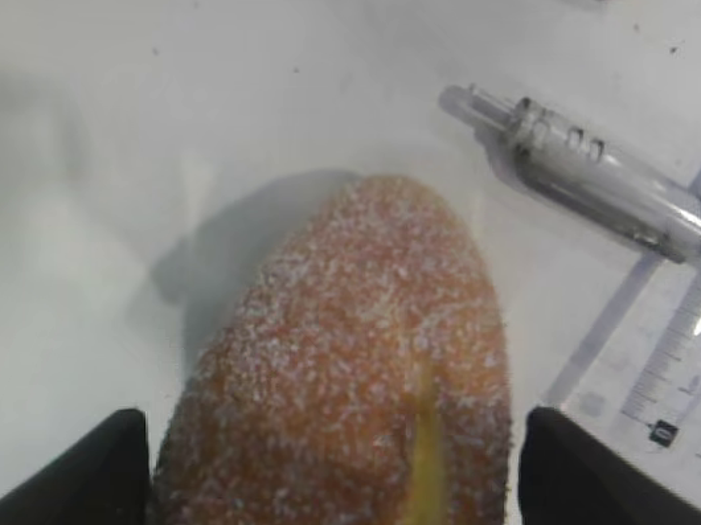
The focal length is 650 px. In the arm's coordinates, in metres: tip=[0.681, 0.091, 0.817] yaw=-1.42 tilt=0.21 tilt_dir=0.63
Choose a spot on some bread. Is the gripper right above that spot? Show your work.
Bread: at (341, 413)
Spot straight below the gripper: (334, 455)
Gap right in the image ≈ 0.003 m
Gap up in the image ≈ 0.017 m
Image right, in the arm's axes = (cos(yaw), sin(yaw)) = (cos(-1.42), sin(-1.42)) = (0.150, -0.989)
Image up, in the arm's axes = (-sin(yaw), cos(yaw)) = (0.989, 0.150)
Move = gap right × image right + gap up × image up = 0.003 × (0.150, -0.989) + 0.017 × (0.989, 0.150) = (0.017, 0.000) m
New position = tip + move = (0.681, 0.091) + (0.017, 0.000) = (0.698, 0.091) m
Length of the move = √(0.017² + 0.000²) = 0.017 m
Lined up (within 0.02 m)? 0.017 < 0.02, so yes
